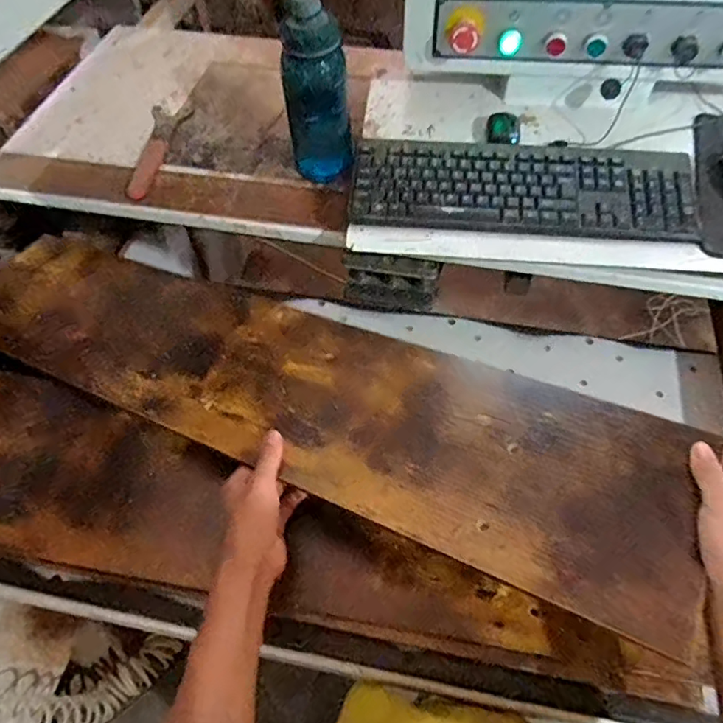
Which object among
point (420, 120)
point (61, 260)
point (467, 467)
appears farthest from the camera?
point (61, 260)

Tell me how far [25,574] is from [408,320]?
0.573 m

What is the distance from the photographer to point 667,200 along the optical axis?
2.162ft

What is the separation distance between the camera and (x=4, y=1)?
105.2 cm

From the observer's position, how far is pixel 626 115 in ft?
2.395

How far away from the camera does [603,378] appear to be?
2.445 ft

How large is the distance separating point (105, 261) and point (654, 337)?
1.702m

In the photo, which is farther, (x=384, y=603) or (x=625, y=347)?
(x=625, y=347)

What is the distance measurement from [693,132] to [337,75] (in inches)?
18.81

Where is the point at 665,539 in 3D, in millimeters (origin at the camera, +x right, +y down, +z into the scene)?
(259, 152, 456)

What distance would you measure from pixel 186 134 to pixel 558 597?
824 mm

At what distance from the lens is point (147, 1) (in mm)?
1267

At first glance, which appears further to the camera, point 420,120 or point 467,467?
point 420,120

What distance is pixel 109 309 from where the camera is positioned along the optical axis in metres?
0.753

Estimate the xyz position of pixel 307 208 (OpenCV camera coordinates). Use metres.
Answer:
(-0.077, -0.217, 0.763)

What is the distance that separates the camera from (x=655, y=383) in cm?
72.9

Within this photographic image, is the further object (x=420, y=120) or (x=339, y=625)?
(x=420, y=120)

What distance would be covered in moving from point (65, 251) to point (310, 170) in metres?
0.419

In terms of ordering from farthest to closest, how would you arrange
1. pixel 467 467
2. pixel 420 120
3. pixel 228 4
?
1. pixel 228 4
2. pixel 420 120
3. pixel 467 467

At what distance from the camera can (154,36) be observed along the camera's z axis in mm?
992

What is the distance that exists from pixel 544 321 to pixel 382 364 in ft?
4.837

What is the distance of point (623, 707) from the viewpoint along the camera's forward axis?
51.9cm

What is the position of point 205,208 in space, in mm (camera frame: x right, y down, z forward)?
(-222, -218, 766)
